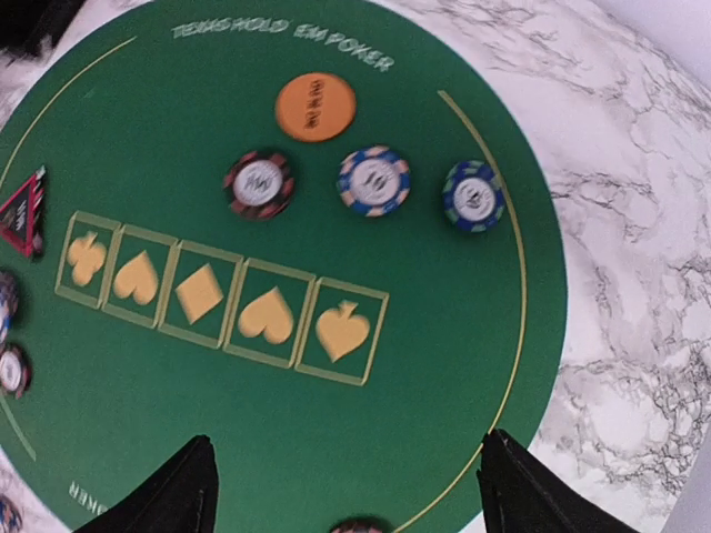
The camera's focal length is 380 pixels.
is the red-and-black striped round poker chip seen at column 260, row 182 too wide for a gripper opening of 7 centimeters? Answer: No.
With the green felt as reference, answer right or left: where is the red-and-black striped round poker chip in the image? Answer: right
